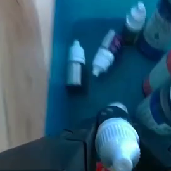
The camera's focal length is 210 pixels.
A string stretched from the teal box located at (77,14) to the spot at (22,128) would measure 13.0 centimetres.
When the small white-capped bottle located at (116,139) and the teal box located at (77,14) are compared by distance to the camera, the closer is the small white-capped bottle.
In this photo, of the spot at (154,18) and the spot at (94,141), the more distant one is the spot at (154,18).
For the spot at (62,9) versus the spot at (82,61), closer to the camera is the spot at (82,61).
